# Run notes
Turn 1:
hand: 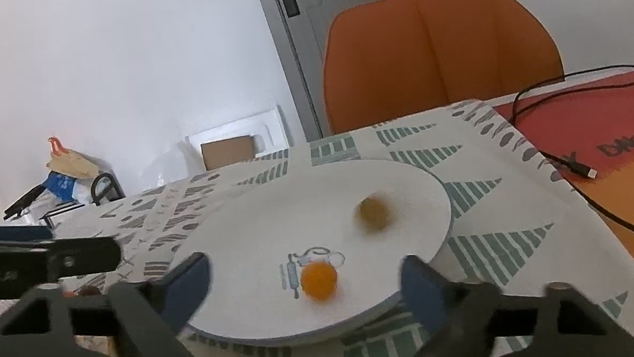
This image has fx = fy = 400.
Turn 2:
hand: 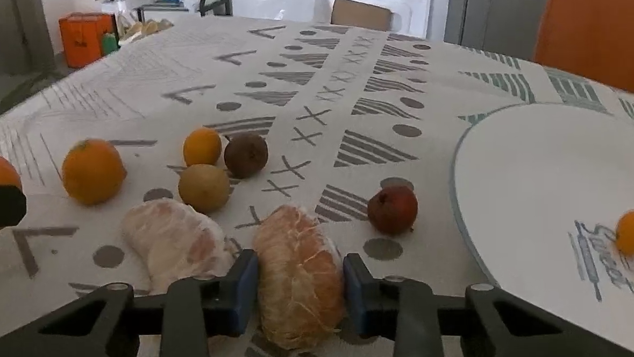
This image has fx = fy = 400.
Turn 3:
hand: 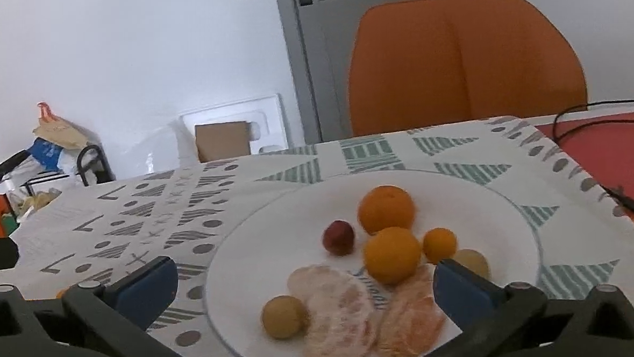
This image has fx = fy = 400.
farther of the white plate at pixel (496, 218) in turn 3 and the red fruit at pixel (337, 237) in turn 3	the red fruit
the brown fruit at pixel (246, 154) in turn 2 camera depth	22.8 centimeters
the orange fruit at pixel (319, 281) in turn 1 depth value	25.0 centimeters
